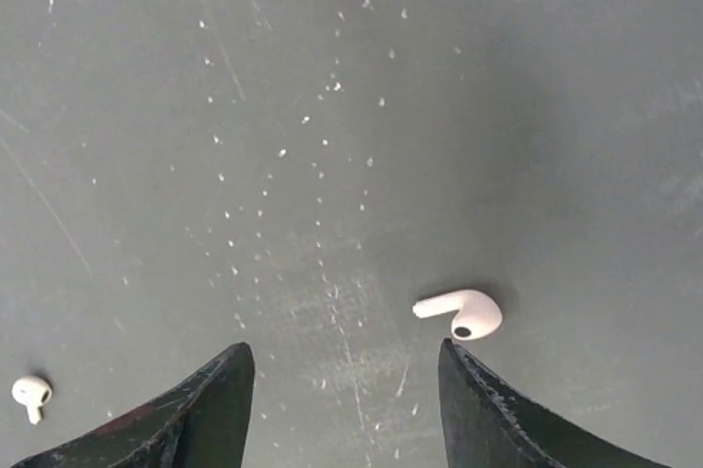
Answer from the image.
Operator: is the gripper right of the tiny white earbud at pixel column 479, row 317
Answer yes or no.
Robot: no
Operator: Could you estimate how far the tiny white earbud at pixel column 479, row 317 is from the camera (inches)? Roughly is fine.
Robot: 7 in
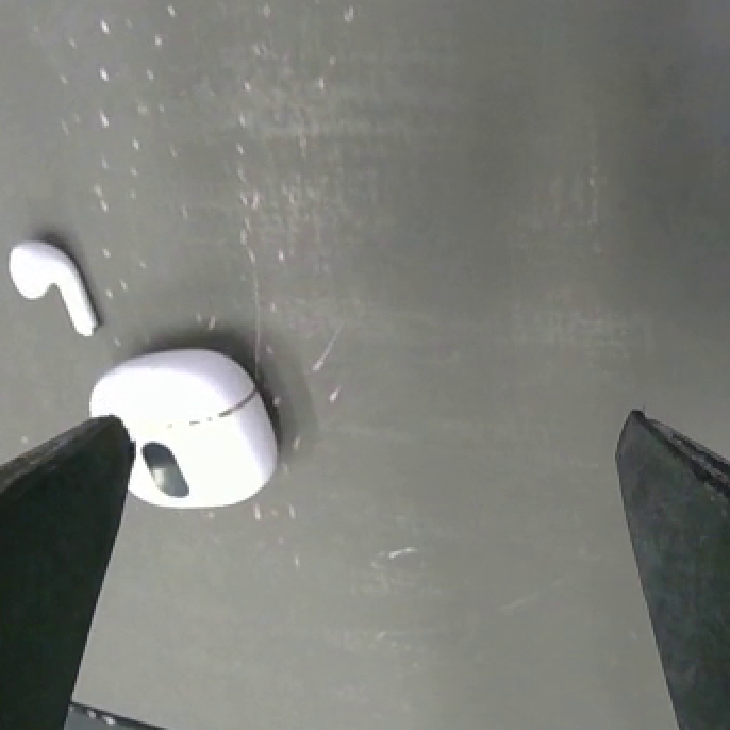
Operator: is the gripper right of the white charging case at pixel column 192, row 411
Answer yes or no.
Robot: yes
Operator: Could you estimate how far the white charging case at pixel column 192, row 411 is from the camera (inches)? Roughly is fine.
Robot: 9 in
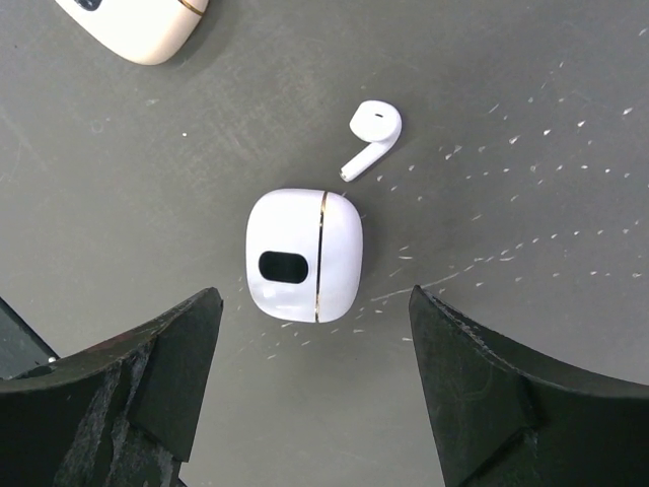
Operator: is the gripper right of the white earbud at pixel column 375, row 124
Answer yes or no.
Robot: no
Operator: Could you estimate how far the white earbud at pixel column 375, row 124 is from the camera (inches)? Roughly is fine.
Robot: 6 in
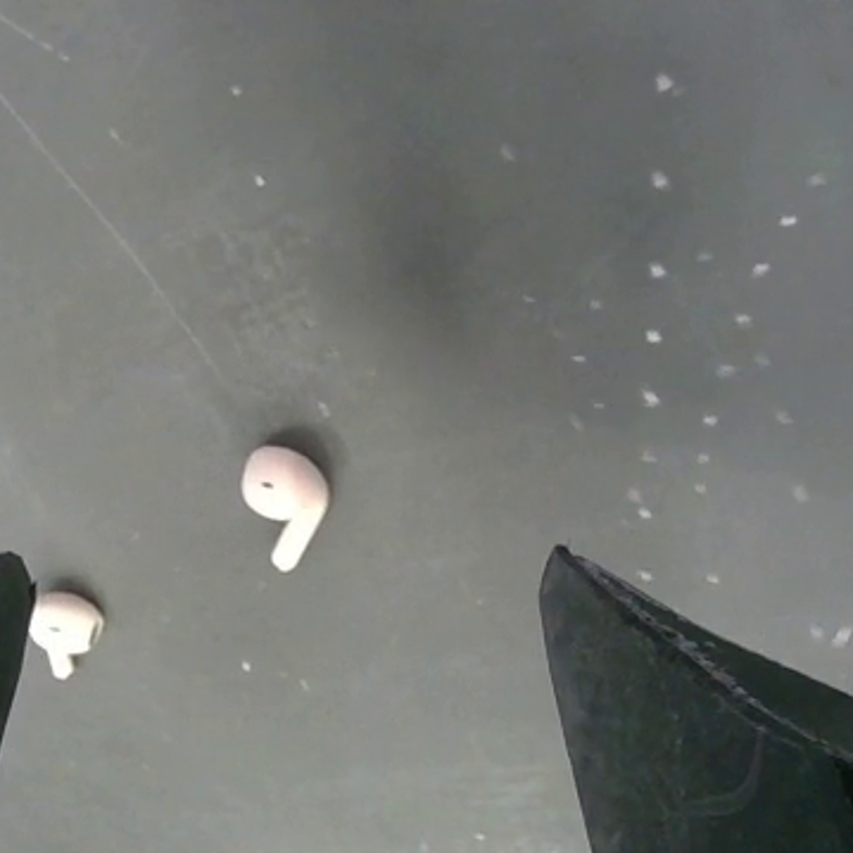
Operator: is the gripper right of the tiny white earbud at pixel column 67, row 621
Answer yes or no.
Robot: yes
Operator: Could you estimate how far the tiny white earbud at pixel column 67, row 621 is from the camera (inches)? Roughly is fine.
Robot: 9 in
